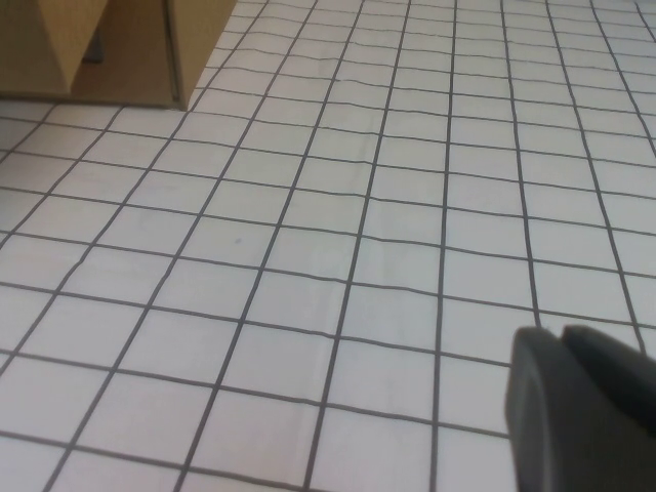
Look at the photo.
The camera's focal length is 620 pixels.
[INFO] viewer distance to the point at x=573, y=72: 54.3cm
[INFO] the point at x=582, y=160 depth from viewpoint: 43.2cm
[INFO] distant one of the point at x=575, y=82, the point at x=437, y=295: The point at x=575, y=82
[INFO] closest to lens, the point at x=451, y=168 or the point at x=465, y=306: The point at x=465, y=306
